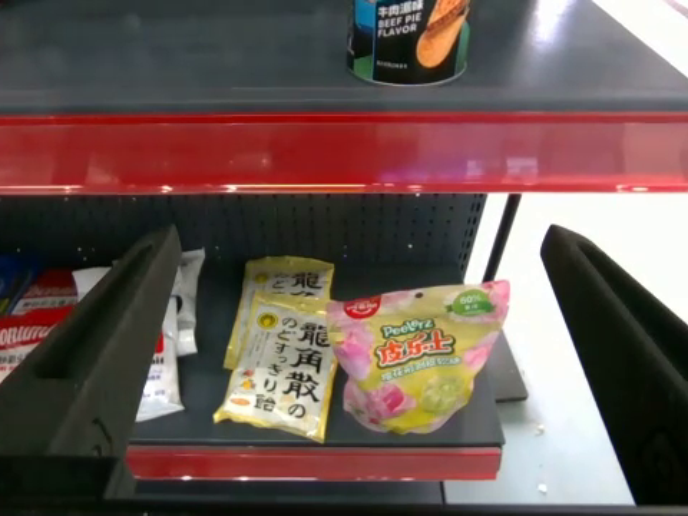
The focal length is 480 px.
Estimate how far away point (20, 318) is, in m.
0.633
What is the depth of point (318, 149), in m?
0.239
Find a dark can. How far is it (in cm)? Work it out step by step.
Position in the image: (410, 40)
Edge pixels: (347, 43), (467, 43)
Apparent span = 467 - 347 = 120 px
Physical span ≈ 6.1 cm
Distance from the camera = focal length * physical span / apparent span = 480 * 6.1 / 120 = 24.4 cm
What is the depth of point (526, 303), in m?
1.318
